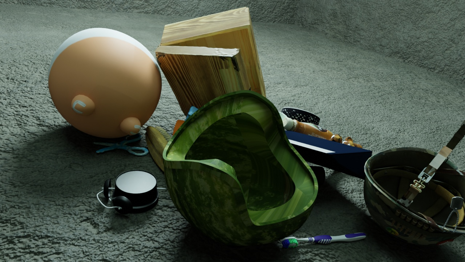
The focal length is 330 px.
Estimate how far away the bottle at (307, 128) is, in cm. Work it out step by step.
Edges: (283, 121), (332, 133)
Real size parallel to the image plane ≈ 14.5 cm
Apparent size = √((332 − 283)² + (133 − 121)²) = 50 px
Depth = focal length × real size ÷ apparent size = 330 × 14.5 ÷ 50 = 95.7 cm
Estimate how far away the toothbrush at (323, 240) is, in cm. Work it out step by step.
Edges: (281, 242), (364, 238)
Real size parallel to the image plane ≈ 16.1 cm
Apparent size = √((364 − 281)² + (242 − 238)²) = 83 px
Depth = focal length × real size ÷ apparent size = 330 × 16.1 ÷ 83 = 64.0 cm
